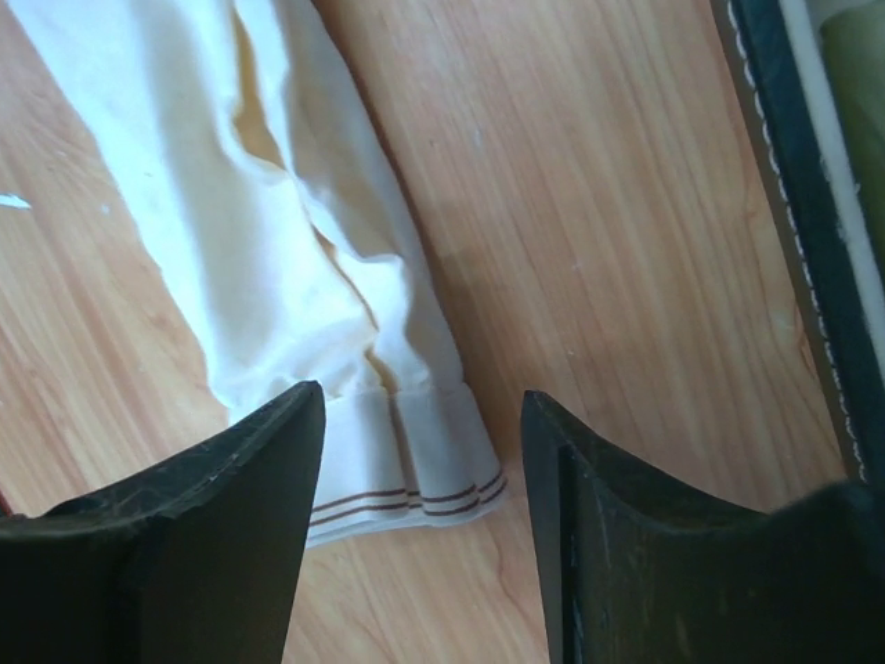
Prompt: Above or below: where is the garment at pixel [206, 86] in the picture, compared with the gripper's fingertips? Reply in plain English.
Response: The garment at pixel [206, 86] appears above the gripper's fingertips in the picture.

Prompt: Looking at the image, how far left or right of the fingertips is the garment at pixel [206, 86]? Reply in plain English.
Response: About 5.6 cm left.

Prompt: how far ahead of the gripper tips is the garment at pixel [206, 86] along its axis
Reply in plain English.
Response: 6.5 cm along the approach axis.

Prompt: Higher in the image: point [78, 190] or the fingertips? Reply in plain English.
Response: Point [78, 190] is higher in the image.

